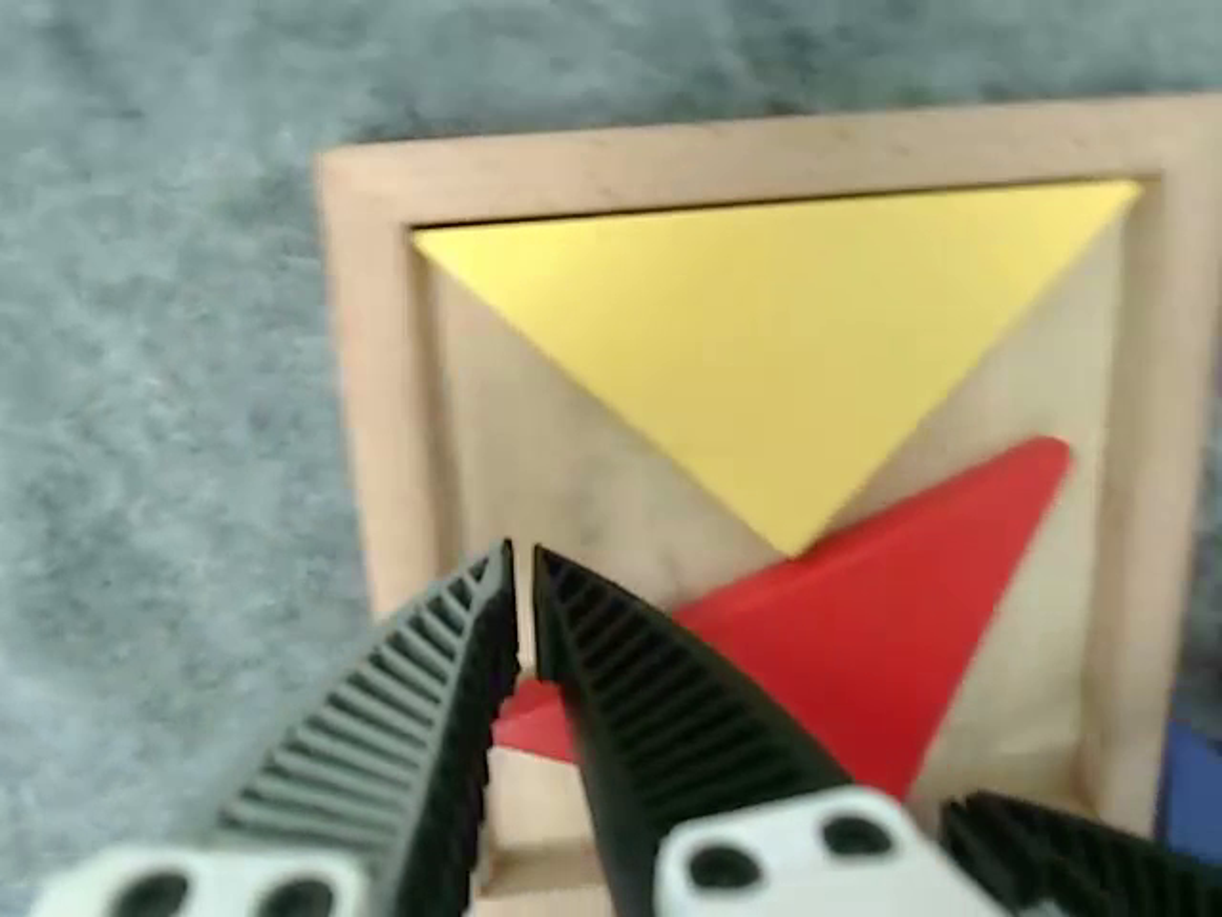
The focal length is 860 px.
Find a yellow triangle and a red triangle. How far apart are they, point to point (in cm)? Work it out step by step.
Yellow triangle: at (774, 342), depth ≈ 11.9 cm
Red triangle: at (860, 631), depth ≈ 12.9 cm
Offset across the image ≈ 4.4 cm
Depth offset = 12.9 − 11.9 = 1.0 cm
Straight-line distance = √(offset across the image² + depth offset²) = √(4.4² + 1.0²) = 4.5 cm
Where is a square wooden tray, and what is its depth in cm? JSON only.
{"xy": [478, 444], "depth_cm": 12.4}
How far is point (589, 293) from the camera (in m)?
0.116
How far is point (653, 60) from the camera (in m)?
0.117
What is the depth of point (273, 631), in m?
0.130
